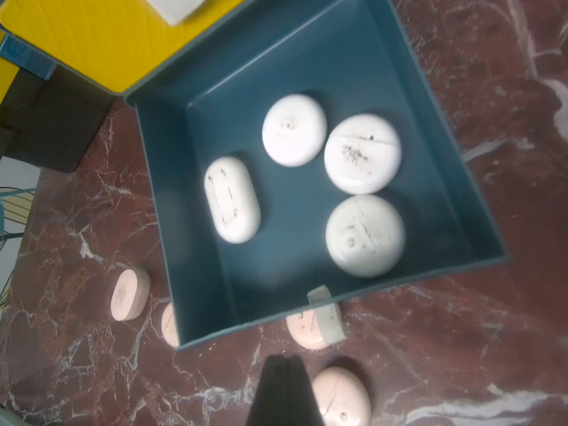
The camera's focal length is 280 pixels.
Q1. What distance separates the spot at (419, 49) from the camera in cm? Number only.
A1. 27.1

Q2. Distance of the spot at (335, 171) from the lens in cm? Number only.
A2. 18.9

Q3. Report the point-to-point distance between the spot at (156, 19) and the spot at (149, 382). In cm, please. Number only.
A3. 35.2

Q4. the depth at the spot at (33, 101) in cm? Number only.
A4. 40.7

